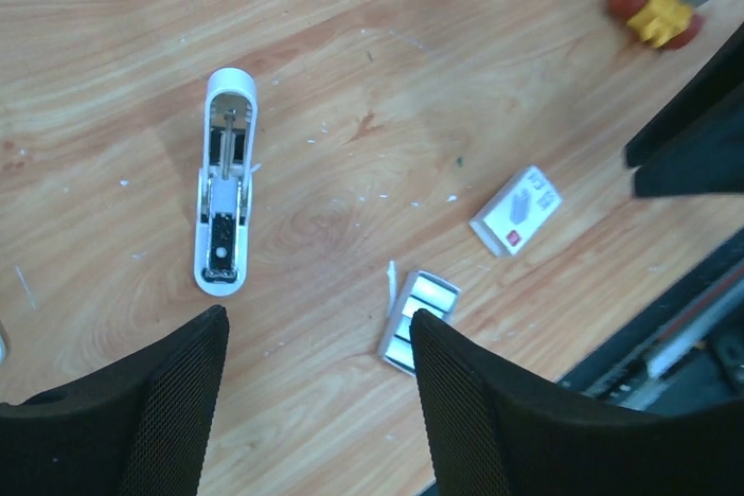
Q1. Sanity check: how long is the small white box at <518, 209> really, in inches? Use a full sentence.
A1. In the real world, the longest dimension of the small white box at <518, 209> is about 2.3 in.

